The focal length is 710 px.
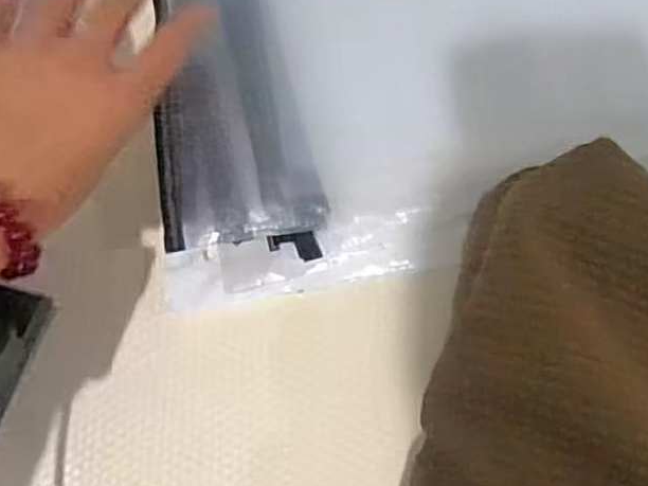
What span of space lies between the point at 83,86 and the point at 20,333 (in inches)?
4.25

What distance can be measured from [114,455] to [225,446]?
60mm

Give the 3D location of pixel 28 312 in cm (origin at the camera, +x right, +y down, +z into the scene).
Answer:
(-11.7, 2.7, 33.0)

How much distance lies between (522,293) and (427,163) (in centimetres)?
12.6

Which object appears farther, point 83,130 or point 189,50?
point 189,50

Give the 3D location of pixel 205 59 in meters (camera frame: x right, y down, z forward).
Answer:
(-0.066, -0.109, 0.439)

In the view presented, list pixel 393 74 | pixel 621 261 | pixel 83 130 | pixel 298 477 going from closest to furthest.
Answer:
pixel 621 261 < pixel 83 130 < pixel 298 477 < pixel 393 74

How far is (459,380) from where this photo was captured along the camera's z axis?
0.31m

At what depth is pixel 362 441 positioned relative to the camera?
387 millimetres

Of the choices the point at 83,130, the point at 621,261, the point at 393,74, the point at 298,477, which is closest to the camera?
the point at 621,261

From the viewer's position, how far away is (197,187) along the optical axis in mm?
415

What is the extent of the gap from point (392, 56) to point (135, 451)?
10.32 inches

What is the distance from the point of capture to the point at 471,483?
0.30 metres

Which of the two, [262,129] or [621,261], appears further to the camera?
[262,129]

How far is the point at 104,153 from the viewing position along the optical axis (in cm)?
34.2

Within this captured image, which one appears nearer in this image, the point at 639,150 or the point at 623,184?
the point at 623,184

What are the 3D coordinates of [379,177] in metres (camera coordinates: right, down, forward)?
(0.034, -0.038, 0.413)

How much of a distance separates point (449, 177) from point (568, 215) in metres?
0.10

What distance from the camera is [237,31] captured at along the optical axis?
44.6 cm

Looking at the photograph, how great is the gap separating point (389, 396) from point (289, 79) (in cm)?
19.3

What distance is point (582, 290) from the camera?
0.30 meters

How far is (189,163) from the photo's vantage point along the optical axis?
418 mm

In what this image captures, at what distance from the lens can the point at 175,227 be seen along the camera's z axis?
409 millimetres
